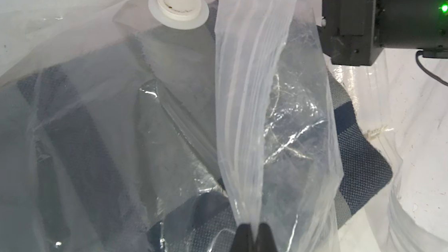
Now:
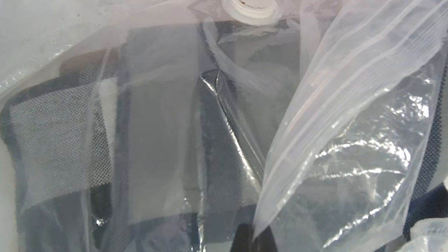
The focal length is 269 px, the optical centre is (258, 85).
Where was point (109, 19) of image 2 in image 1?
[39, 44]
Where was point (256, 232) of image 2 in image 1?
on the gripper
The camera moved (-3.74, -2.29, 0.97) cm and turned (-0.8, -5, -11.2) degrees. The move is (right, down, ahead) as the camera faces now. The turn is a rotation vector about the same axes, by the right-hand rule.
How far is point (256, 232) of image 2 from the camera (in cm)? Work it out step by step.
Match in image 1: it moves with the camera, so can't triangulate
Estimated depth ≈ 8.7 cm
